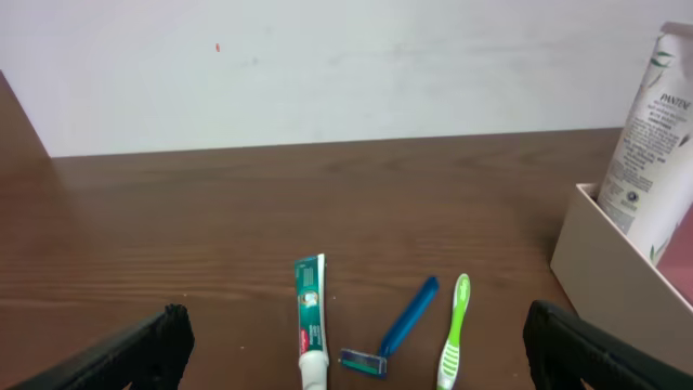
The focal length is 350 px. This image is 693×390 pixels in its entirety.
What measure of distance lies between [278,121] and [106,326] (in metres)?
0.39

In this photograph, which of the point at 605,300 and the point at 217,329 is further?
the point at 217,329

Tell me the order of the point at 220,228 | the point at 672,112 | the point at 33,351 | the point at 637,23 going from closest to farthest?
the point at 672,112, the point at 33,351, the point at 220,228, the point at 637,23

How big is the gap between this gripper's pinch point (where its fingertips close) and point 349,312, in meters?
0.22

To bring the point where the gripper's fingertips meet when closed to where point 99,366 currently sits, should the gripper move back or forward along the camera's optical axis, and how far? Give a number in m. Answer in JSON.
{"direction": "back", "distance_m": 0.030}

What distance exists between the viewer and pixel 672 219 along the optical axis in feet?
0.77

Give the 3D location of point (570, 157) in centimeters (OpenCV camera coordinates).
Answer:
(33.2, -5.8, 52.4)

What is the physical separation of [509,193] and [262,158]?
374mm

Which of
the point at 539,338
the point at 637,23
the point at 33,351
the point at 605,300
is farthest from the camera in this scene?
the point at 637,23

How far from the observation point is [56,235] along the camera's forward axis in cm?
42.4

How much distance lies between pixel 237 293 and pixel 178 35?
0.41 metres

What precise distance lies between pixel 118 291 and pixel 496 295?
1.168 feet

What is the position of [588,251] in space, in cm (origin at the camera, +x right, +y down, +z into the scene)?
(18.5, 4.3, 26.9)

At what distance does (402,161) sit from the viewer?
1.779ft

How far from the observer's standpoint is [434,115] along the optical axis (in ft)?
1.94

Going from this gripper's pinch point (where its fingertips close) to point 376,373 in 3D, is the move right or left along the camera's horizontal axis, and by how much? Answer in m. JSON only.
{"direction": "right", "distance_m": 0.020}

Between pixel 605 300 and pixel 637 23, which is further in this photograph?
pixel 637 23

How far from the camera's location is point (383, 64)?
545mm

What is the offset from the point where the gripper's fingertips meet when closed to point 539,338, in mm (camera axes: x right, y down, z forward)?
(49, 2, -8)

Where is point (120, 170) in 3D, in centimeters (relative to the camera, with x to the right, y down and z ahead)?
(-37.2, -4.1, 56.8)

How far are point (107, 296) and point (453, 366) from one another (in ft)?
1.05

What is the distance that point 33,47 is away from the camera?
52.7 centimetres

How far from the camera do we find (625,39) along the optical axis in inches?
20.62

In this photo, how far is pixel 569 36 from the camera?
52.2 cm

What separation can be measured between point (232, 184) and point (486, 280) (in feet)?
1.18

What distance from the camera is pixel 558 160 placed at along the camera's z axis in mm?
520

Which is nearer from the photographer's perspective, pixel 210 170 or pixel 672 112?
pixel 672 112
